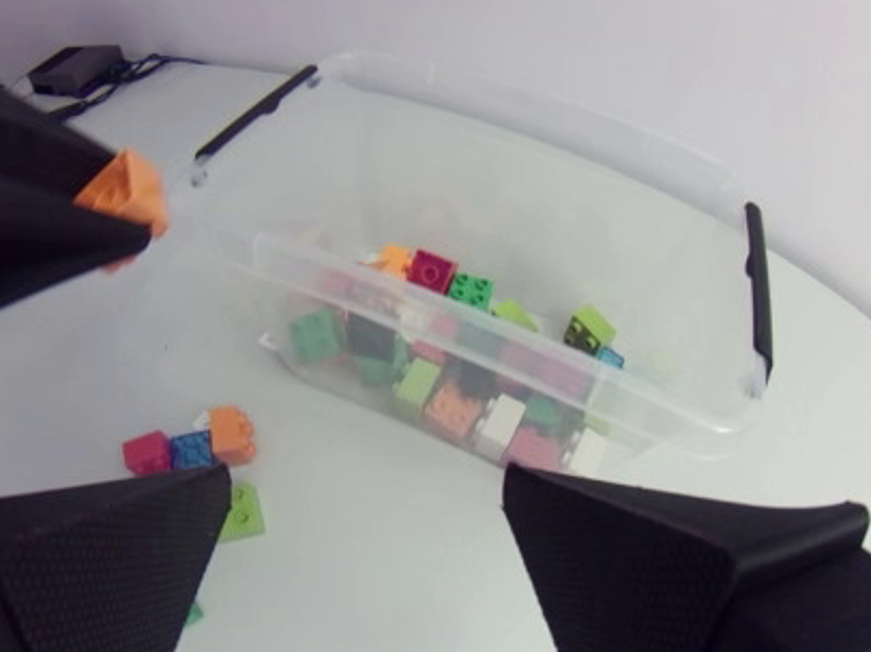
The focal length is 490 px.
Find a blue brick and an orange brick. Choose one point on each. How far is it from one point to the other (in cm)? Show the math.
Blue brick: at (189, 447), depth ≈ 31.7 cm
Orange brick: at (232, 430), depth ≈ 31.0 cm
Offset in the image plane ≈ 3.7 cm
Depth offset = 31.7 − 31.0 = 0.7 cm
Distance = √(offset in the image plane² + depth offset²) = √(3.7² + 0.7²) = 3.8 cm
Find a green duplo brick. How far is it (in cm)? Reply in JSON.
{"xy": [423, 374], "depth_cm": 24.4}
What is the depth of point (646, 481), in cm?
30.2
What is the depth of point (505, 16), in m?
0.421
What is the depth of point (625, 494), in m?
0.069
